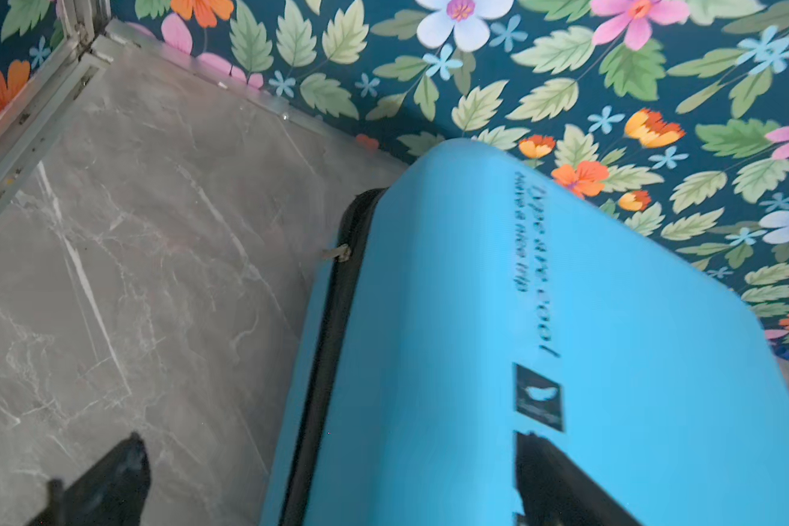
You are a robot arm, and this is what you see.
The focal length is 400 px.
remaining end effector advance to the shell located at [659, 367] - 9.9 cm
